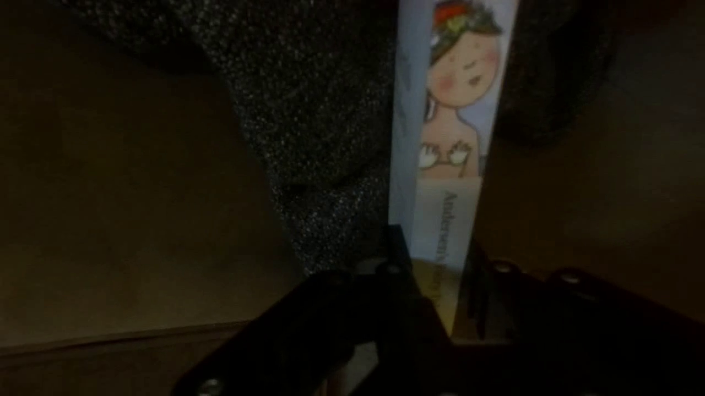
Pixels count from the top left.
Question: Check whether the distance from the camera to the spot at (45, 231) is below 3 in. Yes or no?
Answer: no

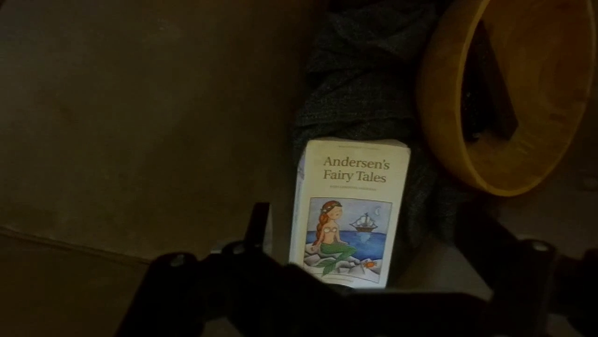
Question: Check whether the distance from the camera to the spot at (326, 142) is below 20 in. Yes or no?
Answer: yes

